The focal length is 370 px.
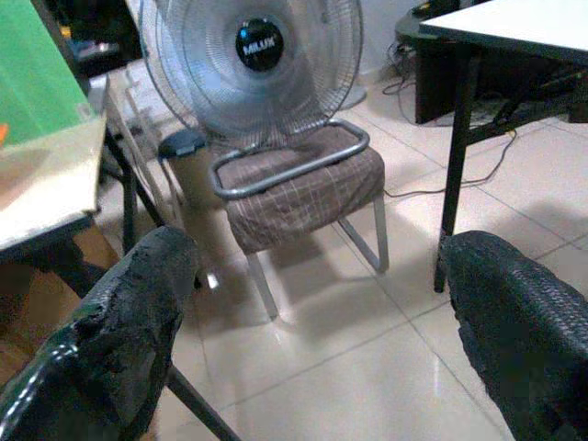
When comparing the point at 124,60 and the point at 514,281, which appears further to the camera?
the point at 124,60

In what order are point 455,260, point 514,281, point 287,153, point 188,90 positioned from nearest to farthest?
1. point 514,281
2. point 455,260
3. point 188,90
4. point 287,153

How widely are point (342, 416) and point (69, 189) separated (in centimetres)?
67.9

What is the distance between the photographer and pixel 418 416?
75.4cm

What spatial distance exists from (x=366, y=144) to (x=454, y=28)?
32.8 centimetres

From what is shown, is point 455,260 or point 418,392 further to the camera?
point 418,392

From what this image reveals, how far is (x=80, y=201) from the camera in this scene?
0.406 metres

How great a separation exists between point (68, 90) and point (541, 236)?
44.99 inches

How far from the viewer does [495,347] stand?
0.077m

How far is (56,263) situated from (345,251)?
33.16 inches

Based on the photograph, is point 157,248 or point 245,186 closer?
point 157,248

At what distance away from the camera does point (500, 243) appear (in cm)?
8.5

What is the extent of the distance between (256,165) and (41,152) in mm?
442

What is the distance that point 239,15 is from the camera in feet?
2.244

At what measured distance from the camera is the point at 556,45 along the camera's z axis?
407 mm

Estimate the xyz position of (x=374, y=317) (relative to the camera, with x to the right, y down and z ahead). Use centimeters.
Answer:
(20.2, 25.3, 93.6)

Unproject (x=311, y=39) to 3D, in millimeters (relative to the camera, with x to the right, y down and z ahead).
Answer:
(35, -345, 721)

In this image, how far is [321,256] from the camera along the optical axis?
1144 mm

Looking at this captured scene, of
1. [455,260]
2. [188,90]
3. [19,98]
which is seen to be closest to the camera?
[455,260]

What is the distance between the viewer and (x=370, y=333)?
905mm

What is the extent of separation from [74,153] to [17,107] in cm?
17.7

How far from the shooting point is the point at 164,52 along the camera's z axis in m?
0.698

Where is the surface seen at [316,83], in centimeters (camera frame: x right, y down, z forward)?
(4.7, -27.8, 77.5)
